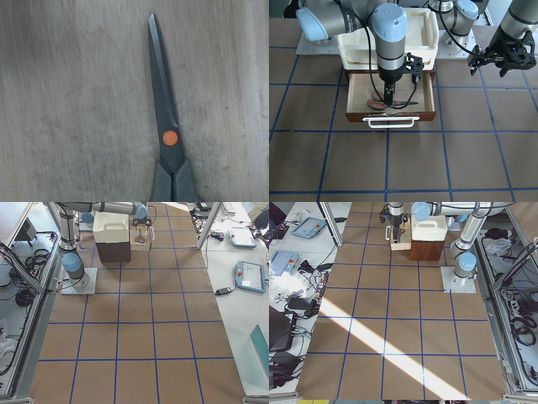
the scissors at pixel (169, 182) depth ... 224 mm
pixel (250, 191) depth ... 230 mm
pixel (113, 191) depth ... 233 mm
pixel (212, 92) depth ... 226 mm
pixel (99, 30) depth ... 224 mm
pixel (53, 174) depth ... 234 mm
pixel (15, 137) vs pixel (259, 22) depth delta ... 45 mm
